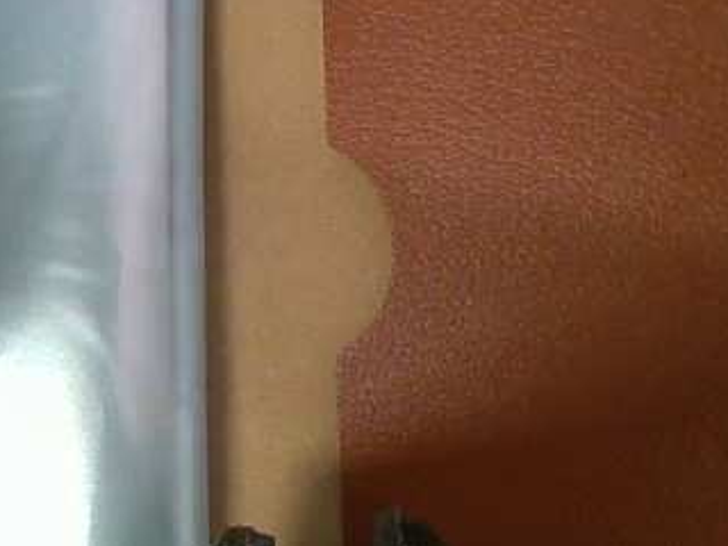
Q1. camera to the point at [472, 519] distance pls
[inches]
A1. Around 3.7 in.

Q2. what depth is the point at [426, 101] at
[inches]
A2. Around 3.6 in.

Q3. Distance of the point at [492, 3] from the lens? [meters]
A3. Around 0.089 m.

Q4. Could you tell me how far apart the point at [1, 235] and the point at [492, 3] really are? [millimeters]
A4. Around 59 mm.

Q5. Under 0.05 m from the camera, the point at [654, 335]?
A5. No.

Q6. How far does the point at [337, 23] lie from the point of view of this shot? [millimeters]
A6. Around 95 mm.

